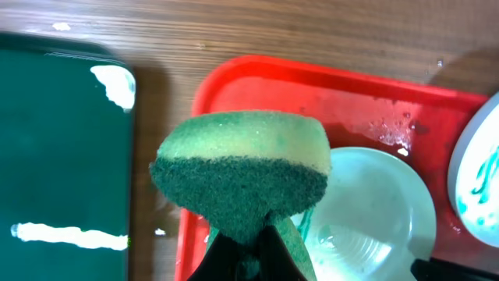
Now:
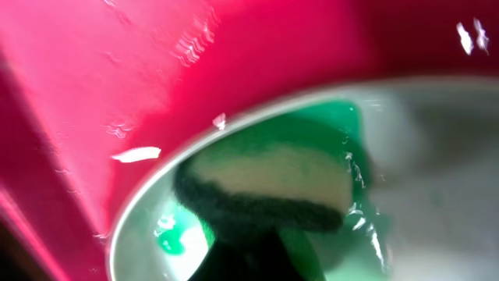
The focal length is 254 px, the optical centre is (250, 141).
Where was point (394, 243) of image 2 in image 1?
[336, 228]
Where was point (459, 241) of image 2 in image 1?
[361, 228]
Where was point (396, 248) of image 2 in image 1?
[337, 231]
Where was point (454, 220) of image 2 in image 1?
[357, 215]
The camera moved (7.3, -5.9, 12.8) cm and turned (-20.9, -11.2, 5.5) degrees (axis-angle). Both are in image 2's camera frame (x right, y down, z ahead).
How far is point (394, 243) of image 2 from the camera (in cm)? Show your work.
Same point in image 1: (336, 228)
Lens distortion: small
With the camera's turn undone = (336, 228) rotated by (20.9, 11.2, -5.5) degrees = (394, 124)
Parallax in y = 124 - 243 = -119 px
Pixels from centre = 124 - 141 = -17 px
Depth = (focal length * move down - pixels from centre * move ahead) / parallax = (254 * (-5.9) - (-17) * 12.8) / (-119) = (-1498.6 - (-217.6)) / (-119) = -1281 / (-119) = 10.8 cm
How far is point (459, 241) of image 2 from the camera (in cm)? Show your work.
Same point in image 1: (361, 228)
Lens distortion: small
With the camera's turn undone = (361, 228) rotated by (20.9, 11.2, -5.5) degrees = (423, 122)
Parallax in y = 122 - 241 = -119 px
Pixels from centre = 122 - 141 = -19 px
Depth = (focal length * move down - pixels from centre * move ahead) / parallax = (254 * (-5.9) - (-19) * 12.8) / (-119) = (-1498.6 - (-243.2)) / (-119) = -1255.4 / (-119) = 10.5 cm
